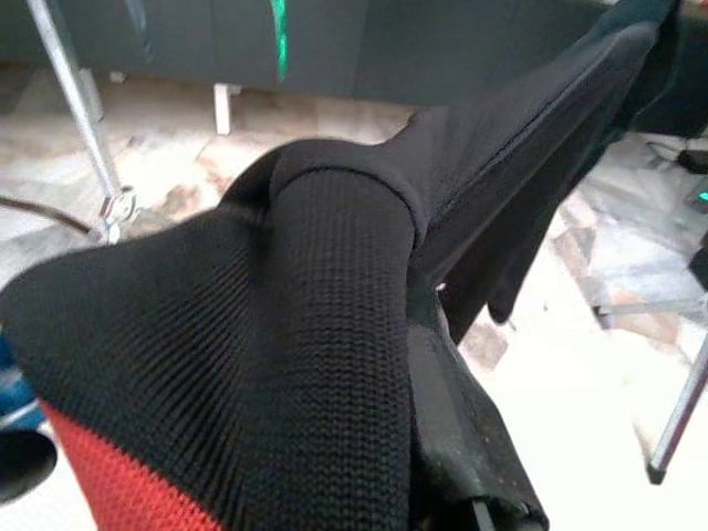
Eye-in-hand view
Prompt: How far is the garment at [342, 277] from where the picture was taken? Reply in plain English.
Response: It's roughly 2.4 inches from the lens.

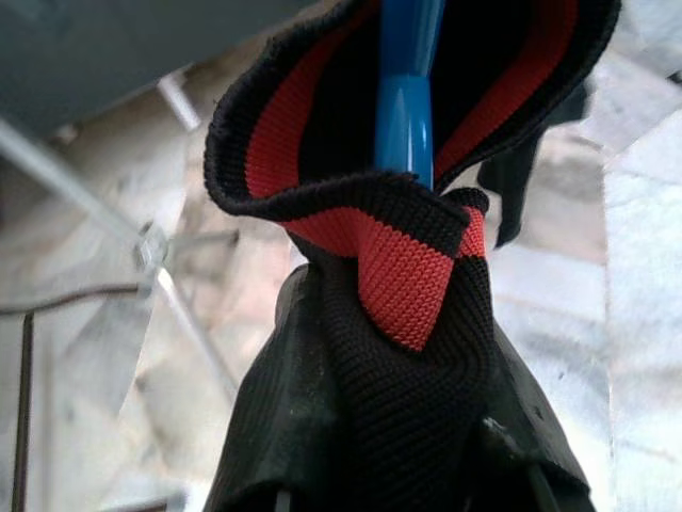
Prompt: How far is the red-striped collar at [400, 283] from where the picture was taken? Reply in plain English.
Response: It's roughly 2.2 inches from the lens.

